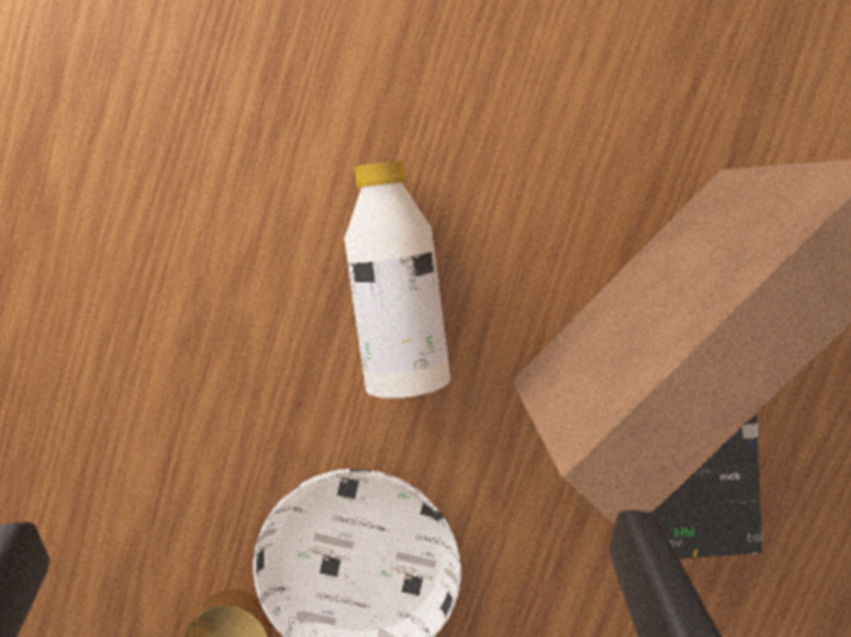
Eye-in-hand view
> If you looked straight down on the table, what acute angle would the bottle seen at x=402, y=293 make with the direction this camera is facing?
2 degrees.
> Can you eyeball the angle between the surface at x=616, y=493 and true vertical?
90 degrees.
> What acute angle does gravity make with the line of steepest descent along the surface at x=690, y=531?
90 degrees.
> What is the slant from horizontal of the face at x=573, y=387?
90 degrees.
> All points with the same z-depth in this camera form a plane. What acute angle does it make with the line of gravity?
79 degrees.
